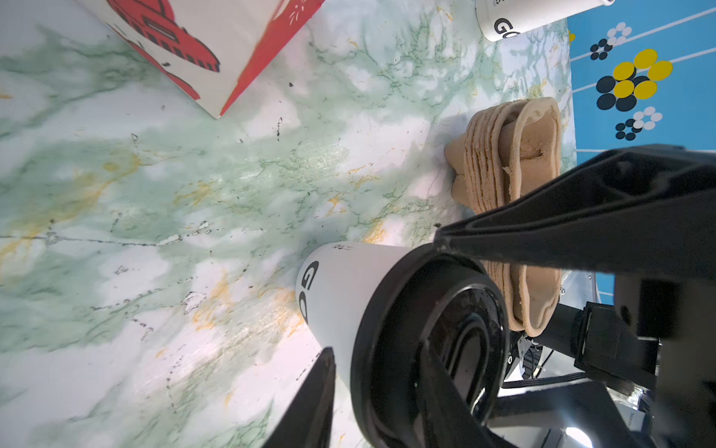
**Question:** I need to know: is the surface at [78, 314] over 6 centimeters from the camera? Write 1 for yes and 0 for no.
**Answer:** 1

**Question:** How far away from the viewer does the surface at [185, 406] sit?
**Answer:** 16.7 centimeters

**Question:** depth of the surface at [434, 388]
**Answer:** 7.4 centimeters

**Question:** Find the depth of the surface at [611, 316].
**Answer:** 30.3 centimeters

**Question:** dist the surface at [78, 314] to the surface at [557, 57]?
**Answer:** 61.6 centimeters

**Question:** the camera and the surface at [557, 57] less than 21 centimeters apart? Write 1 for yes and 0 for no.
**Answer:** 0

